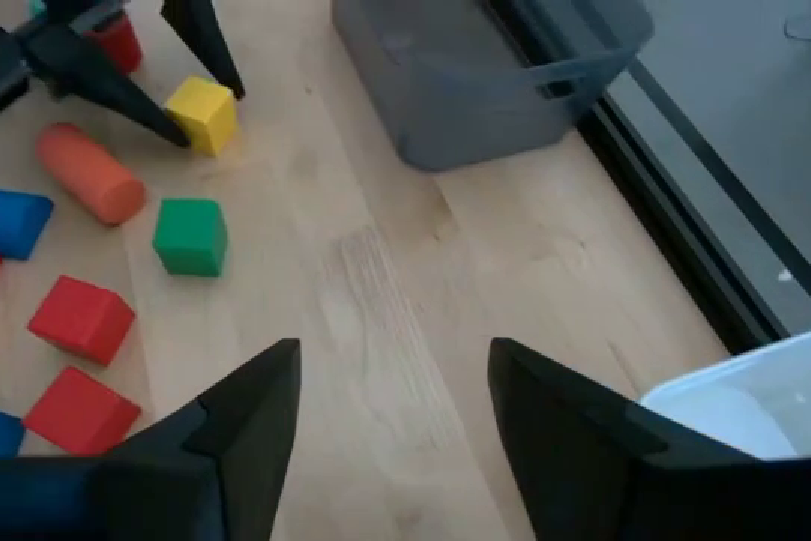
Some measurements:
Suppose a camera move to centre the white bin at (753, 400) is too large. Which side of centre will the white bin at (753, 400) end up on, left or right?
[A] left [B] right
A

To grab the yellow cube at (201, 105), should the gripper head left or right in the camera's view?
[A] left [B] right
A

